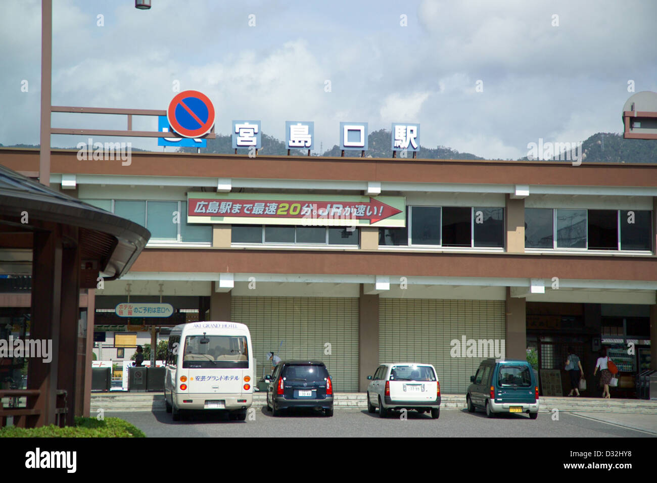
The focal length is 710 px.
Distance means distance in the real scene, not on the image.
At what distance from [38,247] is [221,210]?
17.8 meters

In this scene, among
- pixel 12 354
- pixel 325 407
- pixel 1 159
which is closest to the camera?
pixel 12 354

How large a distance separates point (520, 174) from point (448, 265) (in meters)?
4.42

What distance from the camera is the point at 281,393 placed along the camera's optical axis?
20141 millimetres

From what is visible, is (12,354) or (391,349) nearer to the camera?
(12,354)

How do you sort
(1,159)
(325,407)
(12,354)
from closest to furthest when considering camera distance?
(12,354) < (325,407) < (1,159)

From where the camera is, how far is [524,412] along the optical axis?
69.0ft

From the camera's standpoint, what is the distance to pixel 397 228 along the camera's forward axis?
27250 millimetres

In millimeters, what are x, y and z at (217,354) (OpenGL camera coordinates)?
(-2966, -3007, -18891)

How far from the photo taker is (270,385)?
22.0 m

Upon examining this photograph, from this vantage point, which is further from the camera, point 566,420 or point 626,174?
point 626,174

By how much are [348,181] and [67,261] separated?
17327 millimetres

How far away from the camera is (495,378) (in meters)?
20.7

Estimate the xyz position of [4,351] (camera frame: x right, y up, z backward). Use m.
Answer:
(-5.46, -1.86, -11.96)

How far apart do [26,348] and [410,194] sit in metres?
19.4

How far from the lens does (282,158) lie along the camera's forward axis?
26.2m

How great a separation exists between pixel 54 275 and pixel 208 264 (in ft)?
55.4

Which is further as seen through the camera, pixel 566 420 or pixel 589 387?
pixel 589 387

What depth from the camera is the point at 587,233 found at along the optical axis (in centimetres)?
2759

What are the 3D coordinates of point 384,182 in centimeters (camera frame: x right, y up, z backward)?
(211, 221, -2661)

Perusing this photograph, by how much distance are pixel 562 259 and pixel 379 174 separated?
7.44m

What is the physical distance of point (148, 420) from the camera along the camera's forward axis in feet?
62.4

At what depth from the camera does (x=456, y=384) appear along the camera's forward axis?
92.0ft
